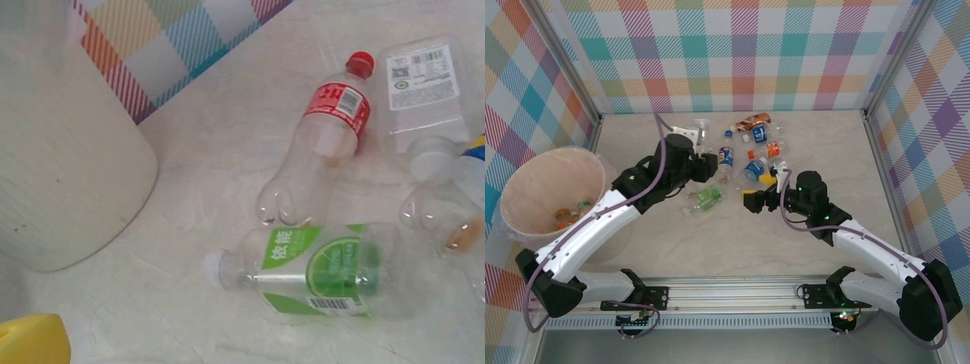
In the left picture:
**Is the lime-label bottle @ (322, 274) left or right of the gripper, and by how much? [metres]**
right by 0.031 m

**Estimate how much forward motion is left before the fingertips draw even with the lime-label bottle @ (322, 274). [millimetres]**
~162 mm

